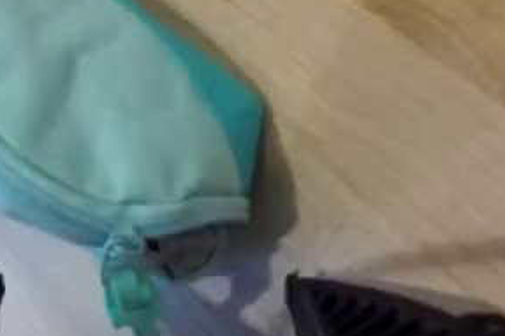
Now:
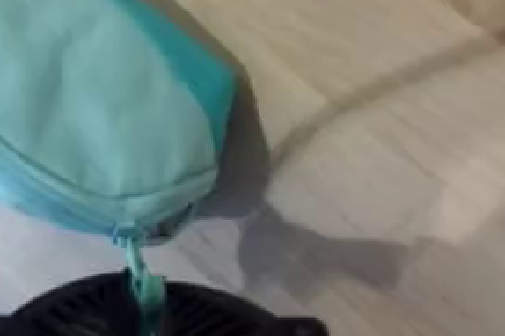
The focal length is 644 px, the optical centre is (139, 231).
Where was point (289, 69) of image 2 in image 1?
[317, 158]
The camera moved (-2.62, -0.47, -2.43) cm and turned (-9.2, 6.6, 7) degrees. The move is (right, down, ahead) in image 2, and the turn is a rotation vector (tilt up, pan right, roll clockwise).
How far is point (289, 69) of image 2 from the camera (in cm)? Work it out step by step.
Same point in image 1: (317, 158)
Lens distortion: small
With the camera's turn undone = (317, 158) rotated by (9.2, -6.6, -7) degrees = (227, 36)
Disparity in x = 227 − 289 = -62 px
Pixels from centre = 227 − 139 = 88 px
Depth = (focal length × move right − pixels from centre × move ahead) ÷ disparity = (644 × (-2.62) − 88 × (-2.43)) ÷ (-62) = (-1687.28 − (-213.84)) ÷ (-62) = -1473.44 ÷ (-62) = 23.8 cm
